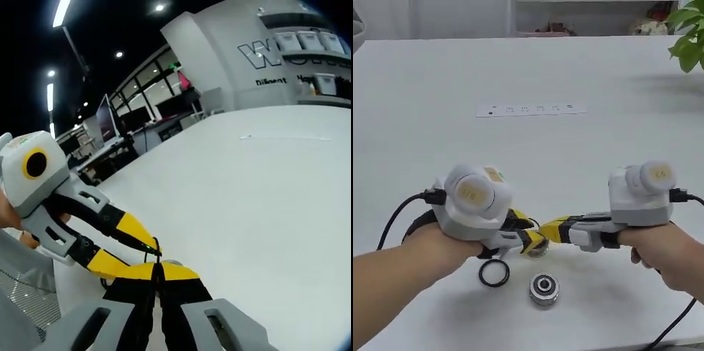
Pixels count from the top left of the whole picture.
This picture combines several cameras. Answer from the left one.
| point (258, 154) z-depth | 31 centimeters |
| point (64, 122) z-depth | 328 centimeters |
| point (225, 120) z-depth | 74 centimeters |
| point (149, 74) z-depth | 294 centimeters |
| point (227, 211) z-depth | 20 centimeters |
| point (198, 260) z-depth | 15 centimeters |
